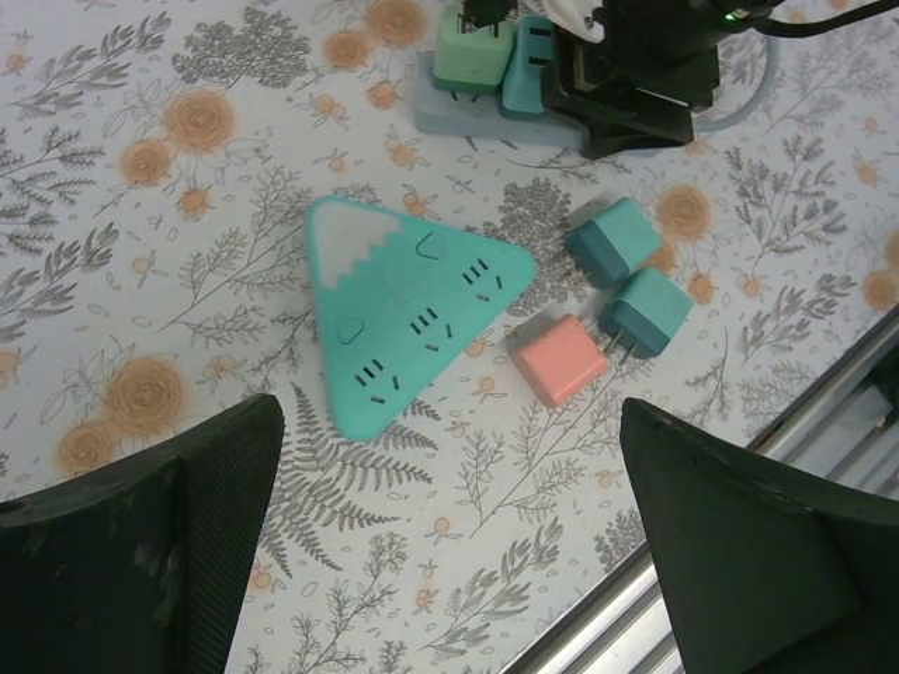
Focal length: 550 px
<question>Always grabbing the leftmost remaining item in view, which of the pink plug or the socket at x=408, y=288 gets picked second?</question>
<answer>the pink plug</answer>
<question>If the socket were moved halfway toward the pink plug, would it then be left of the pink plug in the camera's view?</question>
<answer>yes</answer>
